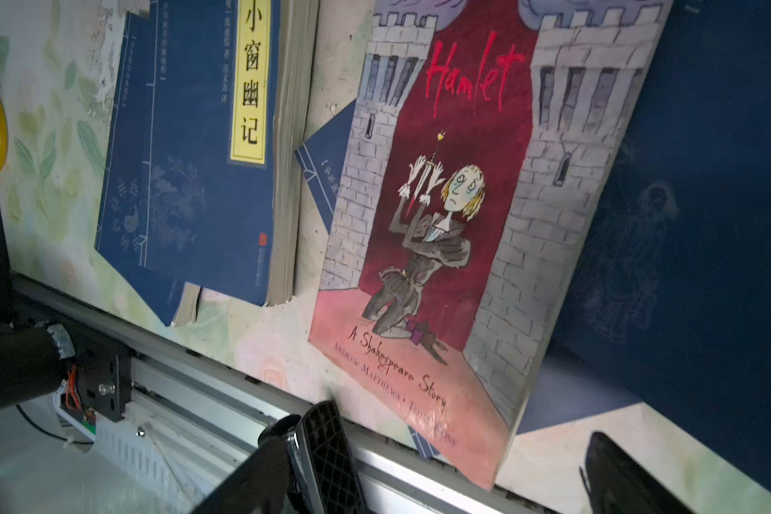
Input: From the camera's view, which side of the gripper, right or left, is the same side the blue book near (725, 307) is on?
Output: Right
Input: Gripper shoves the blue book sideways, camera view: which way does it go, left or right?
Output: Right
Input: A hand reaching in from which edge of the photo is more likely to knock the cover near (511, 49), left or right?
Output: Right
